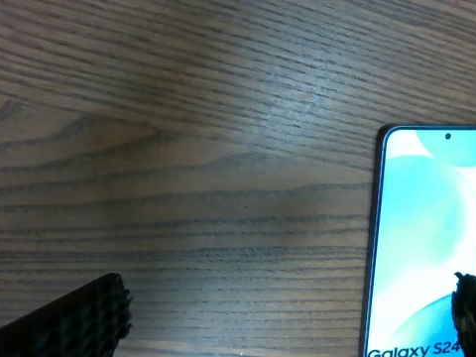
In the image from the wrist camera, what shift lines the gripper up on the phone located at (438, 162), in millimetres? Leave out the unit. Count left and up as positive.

-86, 4

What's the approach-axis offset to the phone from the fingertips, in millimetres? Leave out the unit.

91

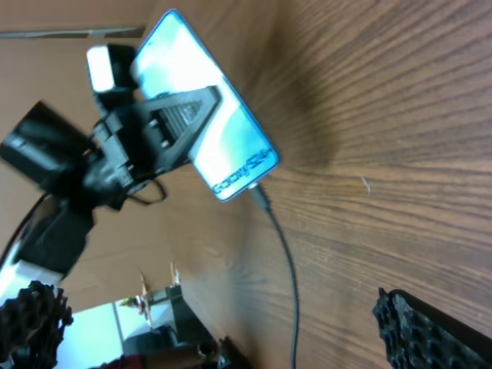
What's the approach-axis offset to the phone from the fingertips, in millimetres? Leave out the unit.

195

